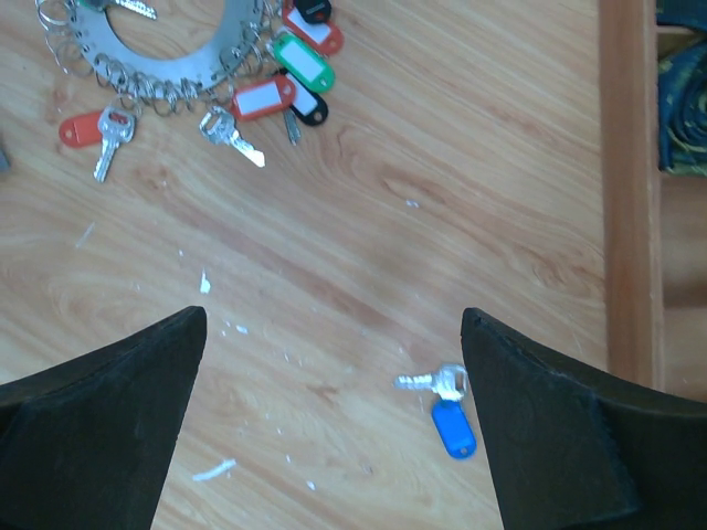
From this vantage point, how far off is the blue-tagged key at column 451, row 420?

Looks like 31 centimeters.

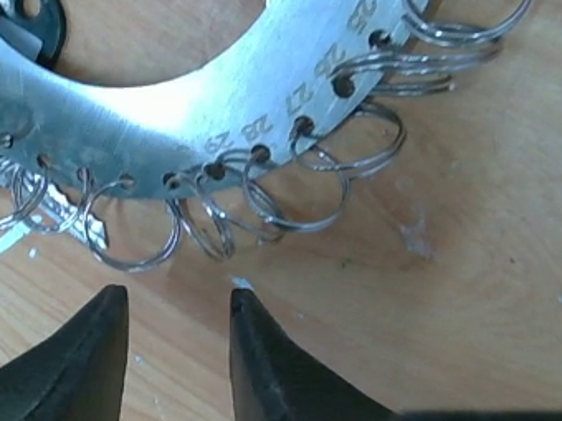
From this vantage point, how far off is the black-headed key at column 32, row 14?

Looks like 15 centimeters.

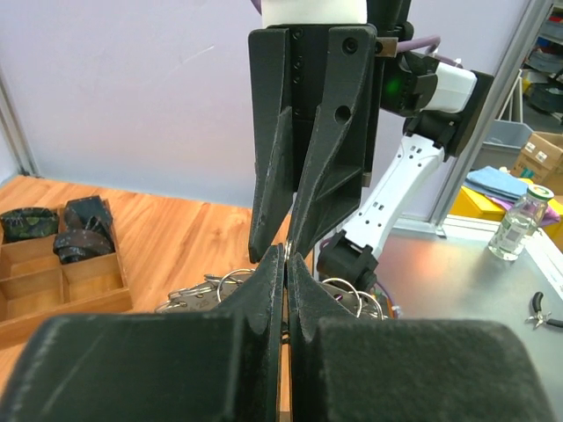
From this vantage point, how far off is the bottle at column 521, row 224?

Looks like 71 centimeters.

